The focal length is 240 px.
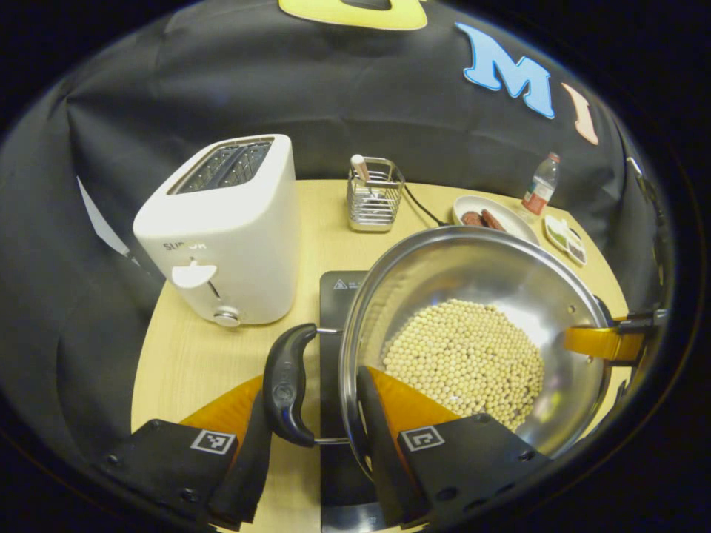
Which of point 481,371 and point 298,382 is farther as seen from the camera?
point 481,371

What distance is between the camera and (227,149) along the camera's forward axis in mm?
230

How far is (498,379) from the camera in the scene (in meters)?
0.172

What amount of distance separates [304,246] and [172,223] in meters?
0.235

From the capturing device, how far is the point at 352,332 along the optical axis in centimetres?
13.4

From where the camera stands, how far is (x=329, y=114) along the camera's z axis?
376 mm

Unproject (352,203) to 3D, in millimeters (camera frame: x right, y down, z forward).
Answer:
(-2, -112, 364)

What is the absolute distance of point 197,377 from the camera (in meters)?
0.185

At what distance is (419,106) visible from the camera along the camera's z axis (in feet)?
1.222

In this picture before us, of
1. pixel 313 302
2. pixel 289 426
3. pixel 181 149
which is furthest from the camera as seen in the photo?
pixel 181 149

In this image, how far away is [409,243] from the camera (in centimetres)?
18.8

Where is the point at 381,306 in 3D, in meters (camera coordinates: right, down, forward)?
(0.021, 0.036, 0.186)

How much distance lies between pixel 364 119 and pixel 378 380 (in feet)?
1.616

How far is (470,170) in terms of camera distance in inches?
20.25

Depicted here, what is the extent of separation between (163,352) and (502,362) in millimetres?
372

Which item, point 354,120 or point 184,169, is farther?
point 354,120

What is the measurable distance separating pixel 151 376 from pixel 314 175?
523mm

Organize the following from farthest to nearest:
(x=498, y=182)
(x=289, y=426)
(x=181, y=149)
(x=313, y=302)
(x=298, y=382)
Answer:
(x=498, y=182), (x=181, y=149), (x=313, y=302), (x=298, y=382), (x=289, y=426)

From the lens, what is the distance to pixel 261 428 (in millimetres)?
72

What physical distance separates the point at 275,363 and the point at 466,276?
8.02 inches

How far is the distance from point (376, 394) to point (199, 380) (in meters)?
0.201

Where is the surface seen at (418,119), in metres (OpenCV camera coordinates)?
(0.150, -0.349, 0.400)

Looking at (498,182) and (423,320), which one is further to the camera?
(498,182)
